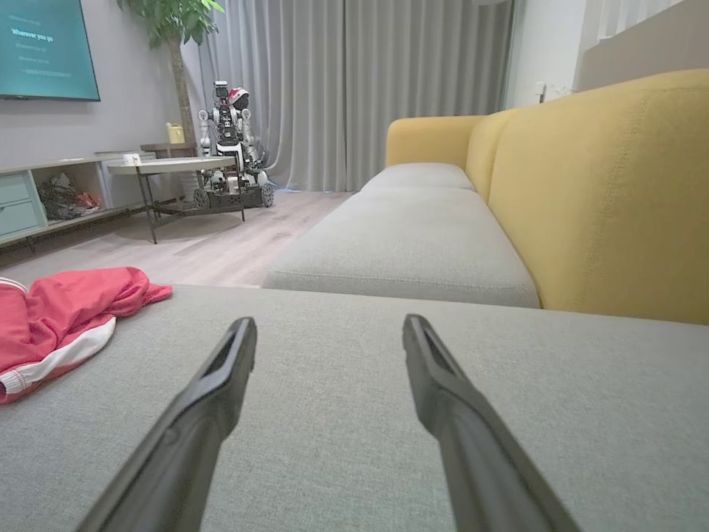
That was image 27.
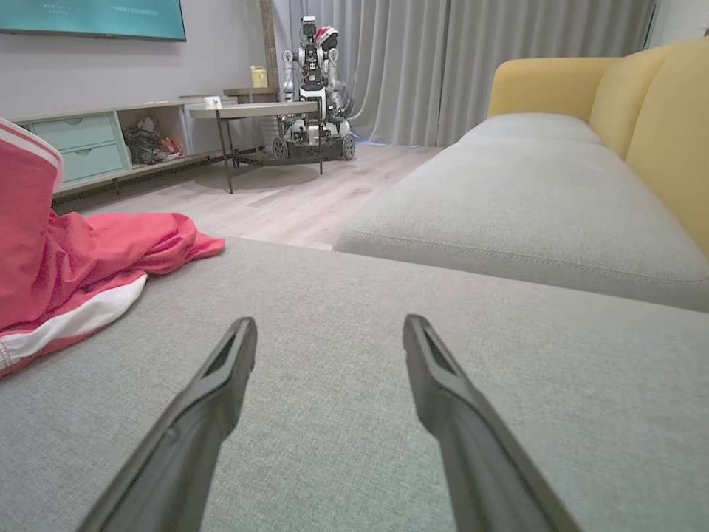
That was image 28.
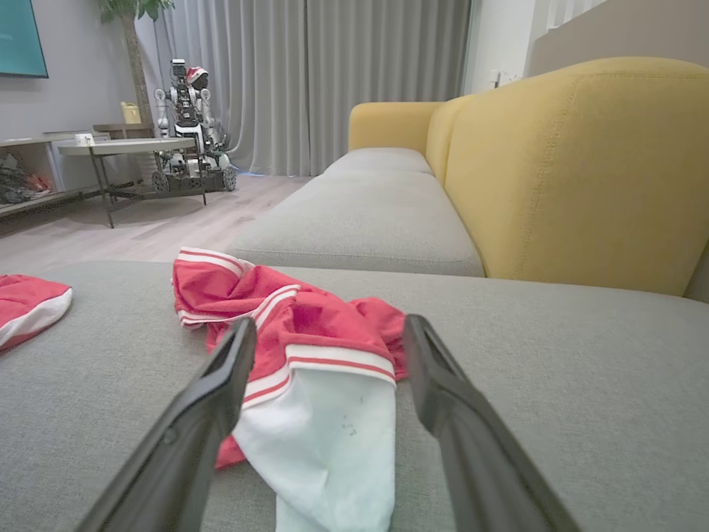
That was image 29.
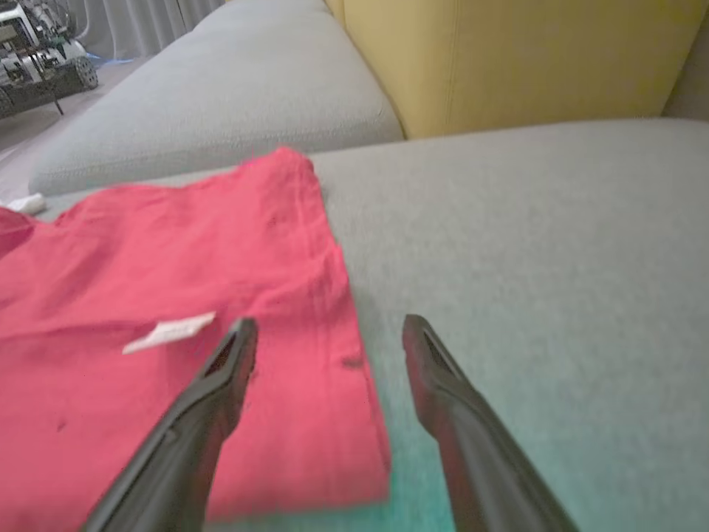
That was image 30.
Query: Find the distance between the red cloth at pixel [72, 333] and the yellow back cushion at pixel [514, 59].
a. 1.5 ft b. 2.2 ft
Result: a
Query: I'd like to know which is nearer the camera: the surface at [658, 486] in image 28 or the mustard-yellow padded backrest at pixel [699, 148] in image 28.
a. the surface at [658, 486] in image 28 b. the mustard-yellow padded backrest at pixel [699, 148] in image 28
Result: a
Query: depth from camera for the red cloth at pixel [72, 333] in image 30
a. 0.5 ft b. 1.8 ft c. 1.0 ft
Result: a
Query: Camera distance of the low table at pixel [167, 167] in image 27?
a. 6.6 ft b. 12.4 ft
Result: a
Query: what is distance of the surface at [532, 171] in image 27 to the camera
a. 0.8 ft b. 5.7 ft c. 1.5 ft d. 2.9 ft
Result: d
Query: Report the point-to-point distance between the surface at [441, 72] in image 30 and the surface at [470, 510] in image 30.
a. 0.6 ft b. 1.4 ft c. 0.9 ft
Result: b
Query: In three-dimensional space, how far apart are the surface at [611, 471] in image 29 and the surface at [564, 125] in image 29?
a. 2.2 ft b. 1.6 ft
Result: b
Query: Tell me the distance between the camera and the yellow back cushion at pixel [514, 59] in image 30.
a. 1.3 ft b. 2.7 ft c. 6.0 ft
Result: a
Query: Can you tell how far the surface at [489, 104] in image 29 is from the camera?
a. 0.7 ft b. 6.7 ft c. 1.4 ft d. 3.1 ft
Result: d
